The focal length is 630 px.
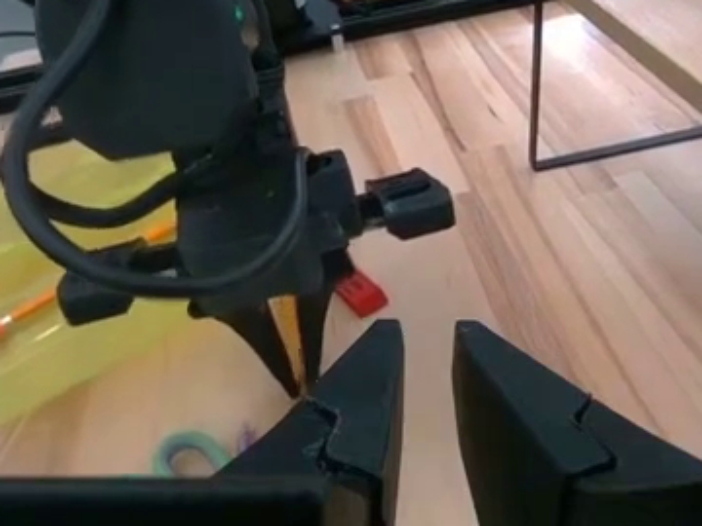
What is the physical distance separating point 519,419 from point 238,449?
268 millimetres

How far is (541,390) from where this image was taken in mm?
78

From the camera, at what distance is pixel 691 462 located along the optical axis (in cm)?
6.1

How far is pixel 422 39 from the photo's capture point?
2.112 feet

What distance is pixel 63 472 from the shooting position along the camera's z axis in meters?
0.326

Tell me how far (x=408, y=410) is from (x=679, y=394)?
0.131 meters

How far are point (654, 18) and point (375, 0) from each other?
0.470 metres

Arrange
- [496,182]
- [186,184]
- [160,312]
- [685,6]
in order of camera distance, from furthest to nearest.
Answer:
[496,182], [160,312], [685,6], [186,184]

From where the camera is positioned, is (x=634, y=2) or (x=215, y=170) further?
(x=634, y=2)

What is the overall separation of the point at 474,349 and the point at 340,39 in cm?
61.6

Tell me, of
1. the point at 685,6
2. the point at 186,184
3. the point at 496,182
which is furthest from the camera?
the point at 496,182

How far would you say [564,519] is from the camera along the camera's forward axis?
62 millimetres

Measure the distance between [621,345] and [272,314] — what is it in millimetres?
181

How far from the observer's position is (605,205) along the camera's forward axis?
0.409m

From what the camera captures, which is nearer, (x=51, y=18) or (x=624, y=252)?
(x=51, y=18)

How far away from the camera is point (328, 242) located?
263 mm

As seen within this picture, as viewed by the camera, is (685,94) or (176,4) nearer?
(176,4)

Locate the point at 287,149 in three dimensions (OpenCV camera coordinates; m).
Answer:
(-0.024, -0.044, 0.242)

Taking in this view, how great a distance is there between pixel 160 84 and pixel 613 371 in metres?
0.252

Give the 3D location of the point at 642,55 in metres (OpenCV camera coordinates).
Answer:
(0.128, -0.091, 0.268)

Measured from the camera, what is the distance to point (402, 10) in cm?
66.9

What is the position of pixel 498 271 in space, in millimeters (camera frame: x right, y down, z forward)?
(89, 5, 381)

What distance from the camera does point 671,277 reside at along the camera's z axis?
13.94 inches
